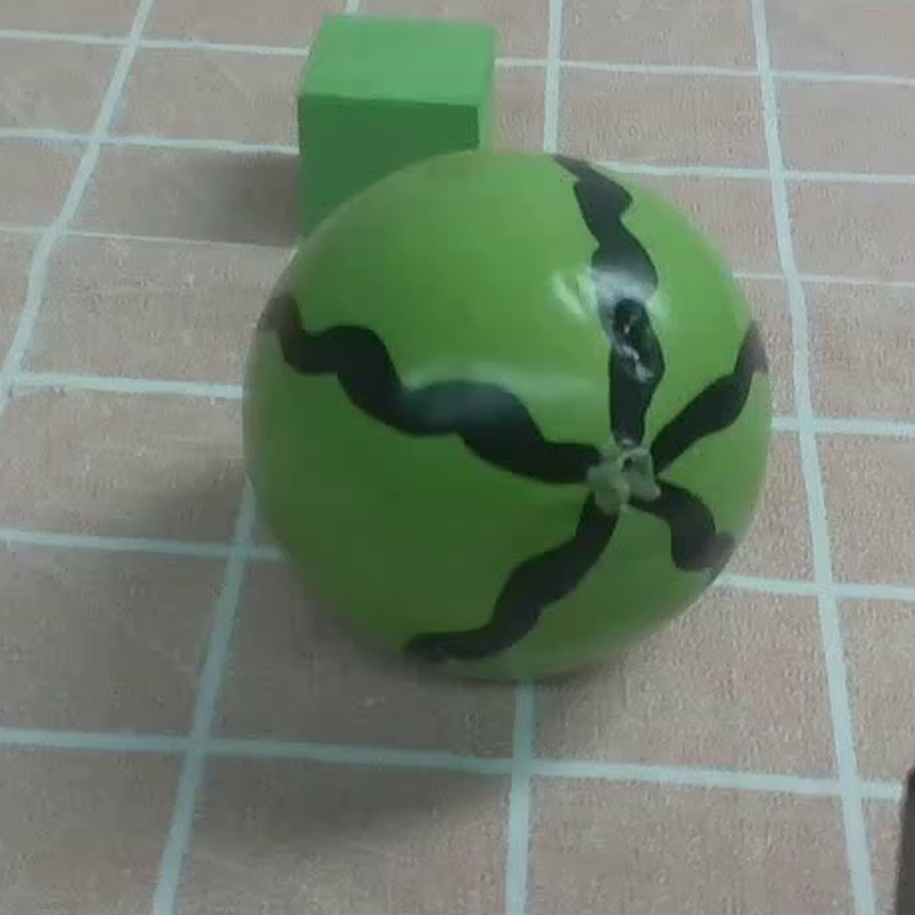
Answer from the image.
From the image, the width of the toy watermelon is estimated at 7.4 centimetres.
